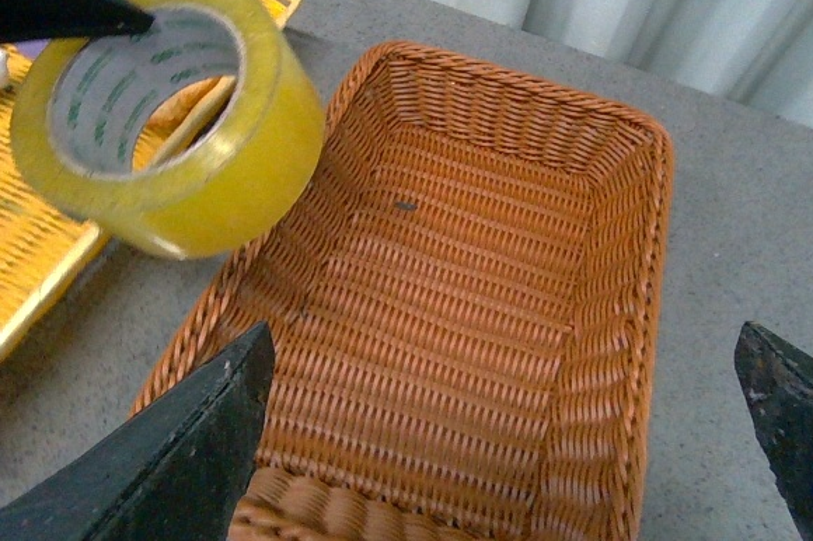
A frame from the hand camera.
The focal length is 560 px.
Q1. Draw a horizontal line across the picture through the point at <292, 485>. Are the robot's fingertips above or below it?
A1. Above

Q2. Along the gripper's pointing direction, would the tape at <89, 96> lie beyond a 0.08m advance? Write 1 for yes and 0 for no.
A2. 1

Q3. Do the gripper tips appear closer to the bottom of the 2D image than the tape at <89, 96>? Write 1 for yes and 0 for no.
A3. 1

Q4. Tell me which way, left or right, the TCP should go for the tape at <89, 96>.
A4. Left

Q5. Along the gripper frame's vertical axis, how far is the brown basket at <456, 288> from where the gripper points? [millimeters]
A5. Down: 163mm

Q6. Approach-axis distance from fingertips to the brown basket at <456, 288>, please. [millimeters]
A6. 224mm

